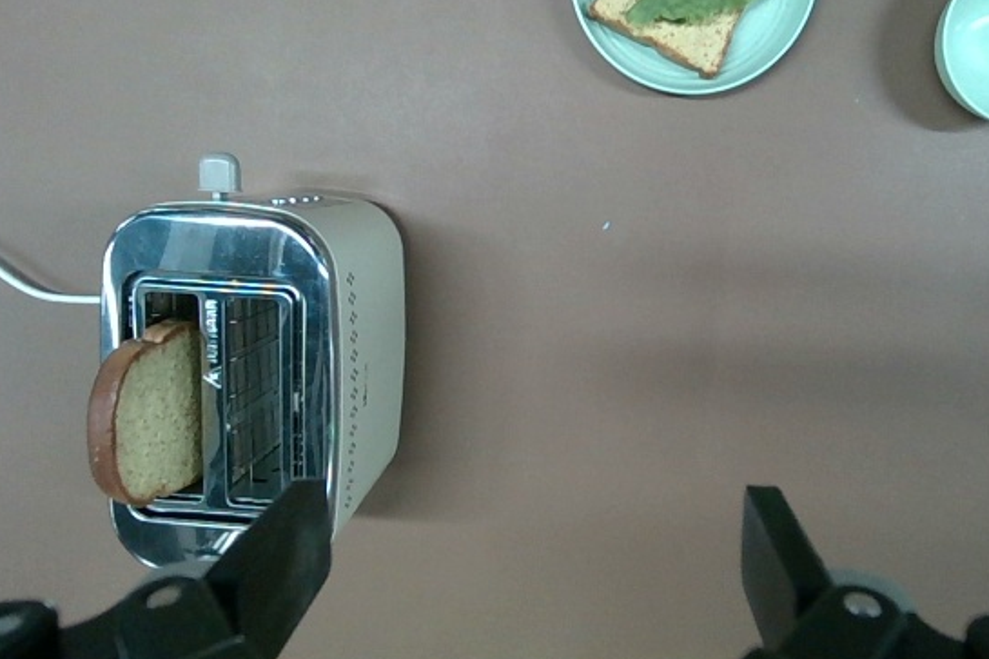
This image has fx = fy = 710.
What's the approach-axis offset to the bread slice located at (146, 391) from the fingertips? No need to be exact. 0.25 metres
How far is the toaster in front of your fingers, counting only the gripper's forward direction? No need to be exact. 0.27 metres
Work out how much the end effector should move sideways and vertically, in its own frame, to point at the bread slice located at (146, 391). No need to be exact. Left: 0.25 metres, down: 0.04 metres
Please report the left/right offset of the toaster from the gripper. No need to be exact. Left: 0.17 metres
